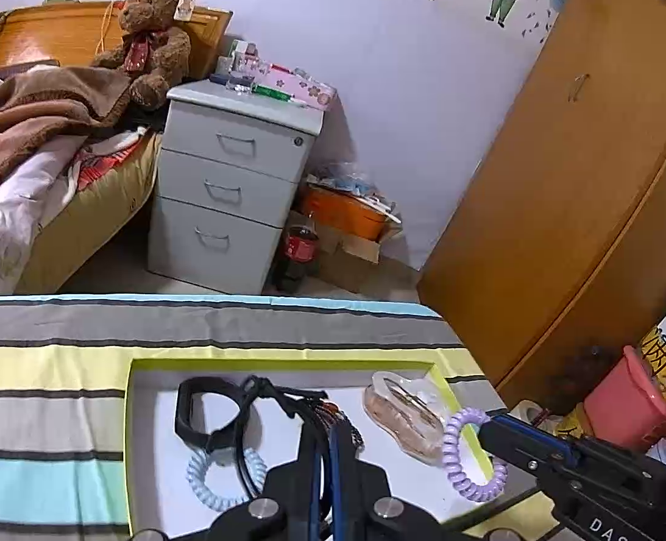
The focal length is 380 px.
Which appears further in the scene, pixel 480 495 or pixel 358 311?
pixel 358 311

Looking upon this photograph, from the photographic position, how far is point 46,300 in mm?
274

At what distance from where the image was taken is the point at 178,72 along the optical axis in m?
0.938

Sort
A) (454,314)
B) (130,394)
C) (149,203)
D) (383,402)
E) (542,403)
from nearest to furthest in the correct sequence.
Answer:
(130,394)
(383,402)
(542,403)
(149,203)
(454,314)

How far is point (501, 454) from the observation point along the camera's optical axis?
17.0 cm

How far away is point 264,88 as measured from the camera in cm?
105.3

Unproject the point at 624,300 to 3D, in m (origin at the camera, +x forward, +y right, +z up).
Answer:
(0.677, 0.678, -0.035)

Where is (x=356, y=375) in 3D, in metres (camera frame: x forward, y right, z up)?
(0.325, 0.021, -0.093)

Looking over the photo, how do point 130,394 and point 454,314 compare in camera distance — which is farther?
point 454,314

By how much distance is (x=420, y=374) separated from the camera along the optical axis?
358 millimetres

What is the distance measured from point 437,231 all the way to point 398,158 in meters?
0.362

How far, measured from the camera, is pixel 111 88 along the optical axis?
840 mm

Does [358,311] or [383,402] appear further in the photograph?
[358,311]

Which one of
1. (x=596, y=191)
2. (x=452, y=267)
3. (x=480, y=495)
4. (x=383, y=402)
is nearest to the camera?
(x=480, y=495)

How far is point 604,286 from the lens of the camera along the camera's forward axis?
664 millimetres

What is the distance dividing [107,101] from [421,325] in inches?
38.38

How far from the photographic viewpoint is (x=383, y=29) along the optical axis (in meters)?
1.140

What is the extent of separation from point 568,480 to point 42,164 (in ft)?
2.730

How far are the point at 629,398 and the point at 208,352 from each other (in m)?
0.906

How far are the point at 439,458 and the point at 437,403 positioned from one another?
0.052m

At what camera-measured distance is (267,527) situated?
61 millimetres

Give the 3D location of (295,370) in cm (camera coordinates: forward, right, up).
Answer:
(29.6, -3.0, -8.1)

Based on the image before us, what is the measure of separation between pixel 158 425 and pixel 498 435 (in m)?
0.223
